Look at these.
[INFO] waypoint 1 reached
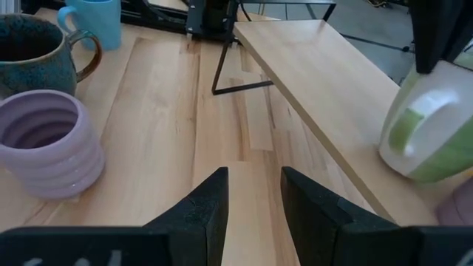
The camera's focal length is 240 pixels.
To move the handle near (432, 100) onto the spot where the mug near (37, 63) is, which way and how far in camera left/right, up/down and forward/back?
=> left: 0.387 meters, up: 0.052 meters, forward: 0.071 meters
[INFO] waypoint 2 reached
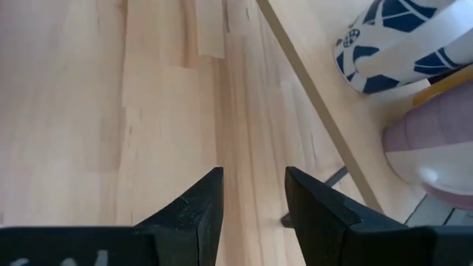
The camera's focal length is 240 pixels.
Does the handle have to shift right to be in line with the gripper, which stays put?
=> nope
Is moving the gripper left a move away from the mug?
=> yep
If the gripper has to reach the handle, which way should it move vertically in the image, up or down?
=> up
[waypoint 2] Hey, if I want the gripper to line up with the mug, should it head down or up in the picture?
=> up
